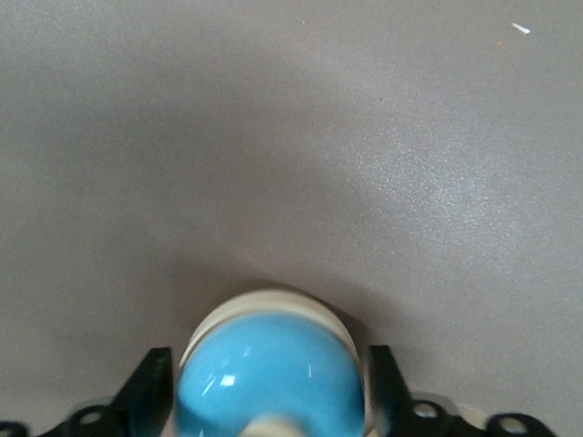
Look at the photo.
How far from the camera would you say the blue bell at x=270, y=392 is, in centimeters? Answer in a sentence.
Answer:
The z-distance from the camera to the blue bell at x=270, y=392 is 12.4 cm.
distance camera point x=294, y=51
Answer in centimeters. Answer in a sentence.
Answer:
The camera sees point x=294, y=51 at a depth of 14.6 cm.
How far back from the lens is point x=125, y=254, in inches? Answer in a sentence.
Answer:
Point x=125, y=254 is at a depth of 6.2 in.
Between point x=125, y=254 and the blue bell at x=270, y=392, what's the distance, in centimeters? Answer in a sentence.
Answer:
The direct distance between point x=125, y=254 and the blue bell at x=270, y=392 works out to 7.3 cm.
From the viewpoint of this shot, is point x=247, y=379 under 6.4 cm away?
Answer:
no
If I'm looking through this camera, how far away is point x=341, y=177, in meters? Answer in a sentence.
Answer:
Along the camera's viewing axis, point x=341, y=177 is 0.152 m out.
